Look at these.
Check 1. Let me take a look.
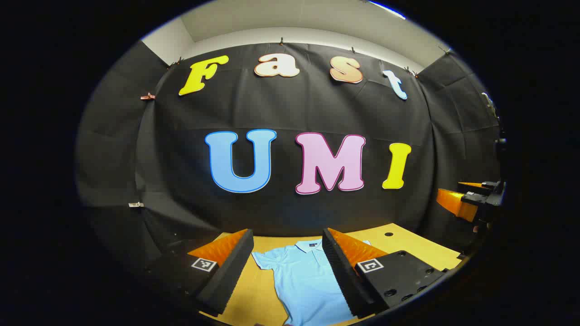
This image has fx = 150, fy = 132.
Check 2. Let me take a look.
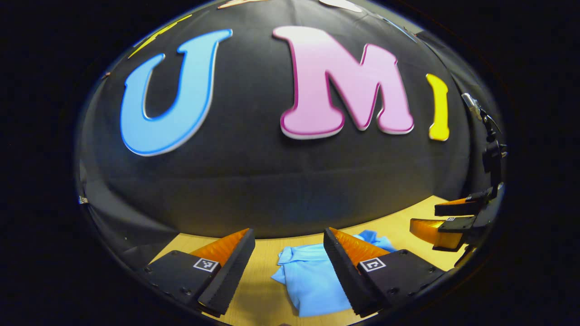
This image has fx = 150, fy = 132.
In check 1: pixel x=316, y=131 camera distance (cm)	61.7
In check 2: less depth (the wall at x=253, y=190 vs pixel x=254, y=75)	pixel x=254, y=75
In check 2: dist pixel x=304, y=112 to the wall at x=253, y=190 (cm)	19.3
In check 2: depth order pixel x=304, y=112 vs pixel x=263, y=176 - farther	pixel x=263, y=176
